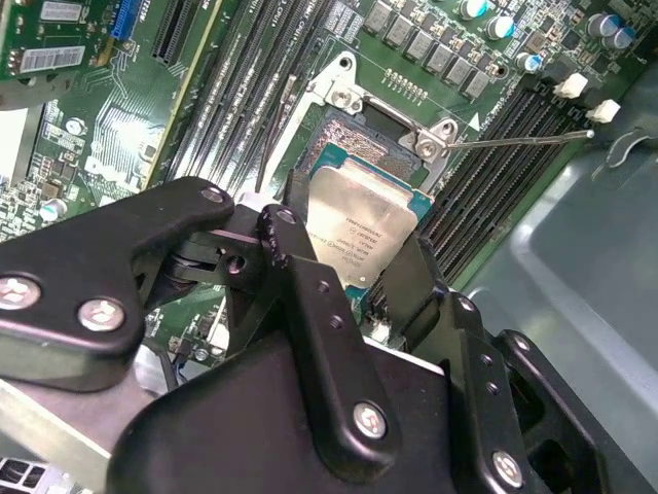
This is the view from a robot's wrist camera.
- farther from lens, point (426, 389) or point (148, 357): point (148, 357)
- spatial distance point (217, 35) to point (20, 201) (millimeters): 133
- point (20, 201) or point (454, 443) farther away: point (20, 201)
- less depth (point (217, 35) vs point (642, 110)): point (217, 35)
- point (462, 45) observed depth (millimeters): 175
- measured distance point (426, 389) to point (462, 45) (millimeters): 152
